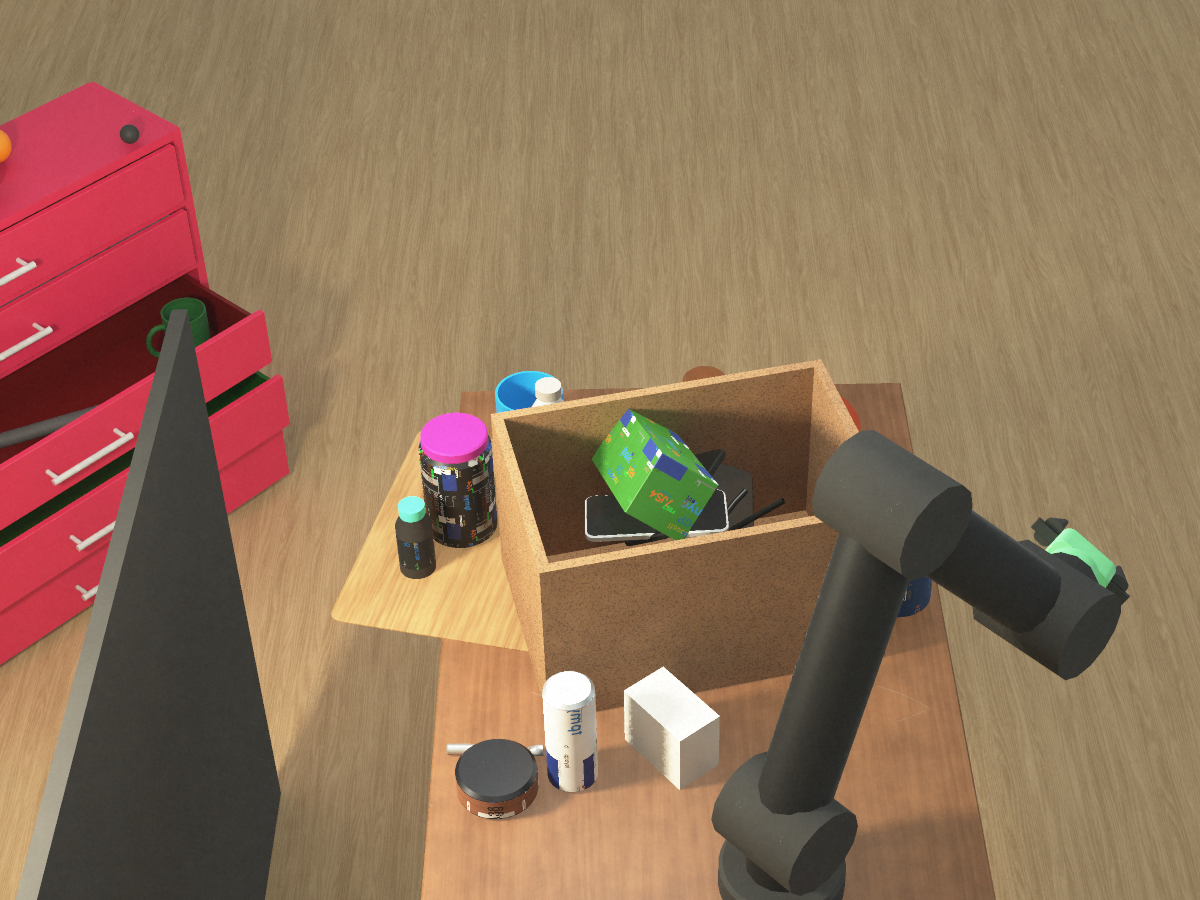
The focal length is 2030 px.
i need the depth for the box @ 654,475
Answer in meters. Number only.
2.08
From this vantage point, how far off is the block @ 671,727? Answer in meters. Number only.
2.07
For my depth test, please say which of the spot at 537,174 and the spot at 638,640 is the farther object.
spot at 537,174
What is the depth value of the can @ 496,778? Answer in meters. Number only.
2.08
